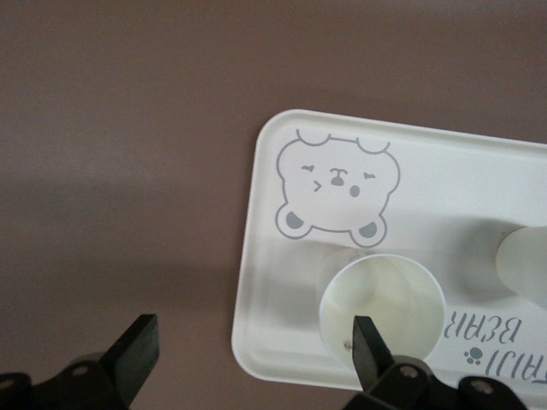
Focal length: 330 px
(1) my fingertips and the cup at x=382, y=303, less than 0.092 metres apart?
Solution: no
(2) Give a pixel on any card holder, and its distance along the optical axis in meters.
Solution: I can't spot any card holder.
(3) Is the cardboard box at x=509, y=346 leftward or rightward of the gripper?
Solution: I'd need a view that shows the cardboard box, and this one doesn't.
